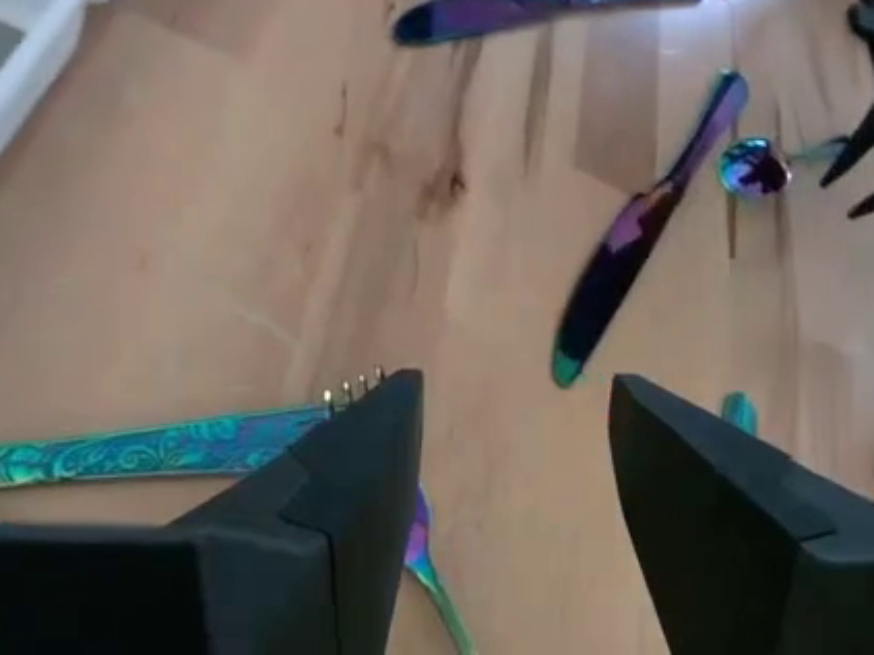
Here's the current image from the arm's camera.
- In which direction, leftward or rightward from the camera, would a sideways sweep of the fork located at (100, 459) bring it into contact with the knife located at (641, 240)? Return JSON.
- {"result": "rightward"}
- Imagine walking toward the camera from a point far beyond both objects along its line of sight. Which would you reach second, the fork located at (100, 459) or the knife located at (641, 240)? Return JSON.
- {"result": "the fork"}
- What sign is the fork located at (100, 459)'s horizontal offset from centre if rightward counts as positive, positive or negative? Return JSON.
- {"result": "negative"}
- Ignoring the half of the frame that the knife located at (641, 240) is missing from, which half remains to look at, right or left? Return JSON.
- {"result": "right"}
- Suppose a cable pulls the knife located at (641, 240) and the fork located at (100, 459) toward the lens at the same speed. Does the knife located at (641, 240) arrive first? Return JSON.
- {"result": "no"}
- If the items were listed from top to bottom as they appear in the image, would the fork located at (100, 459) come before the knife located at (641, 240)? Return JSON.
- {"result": "no"}
